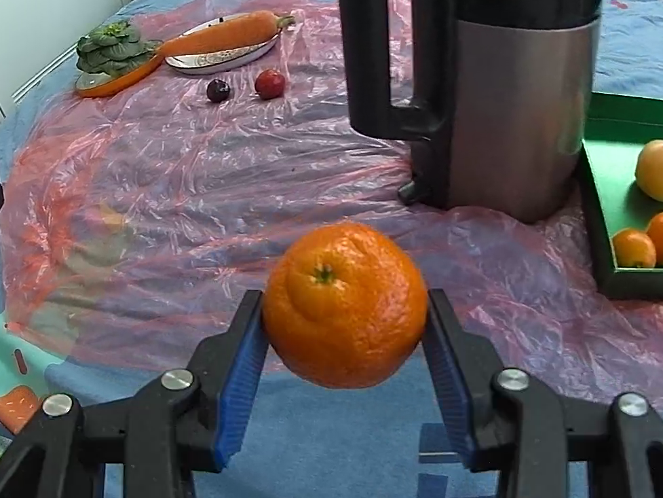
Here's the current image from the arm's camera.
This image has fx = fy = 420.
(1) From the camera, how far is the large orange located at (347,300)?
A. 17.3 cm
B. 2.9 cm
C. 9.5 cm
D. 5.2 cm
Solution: C.
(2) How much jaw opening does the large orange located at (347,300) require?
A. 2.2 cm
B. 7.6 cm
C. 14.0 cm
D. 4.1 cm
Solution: D.
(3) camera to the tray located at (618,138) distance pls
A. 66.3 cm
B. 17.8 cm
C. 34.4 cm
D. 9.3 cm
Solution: C.
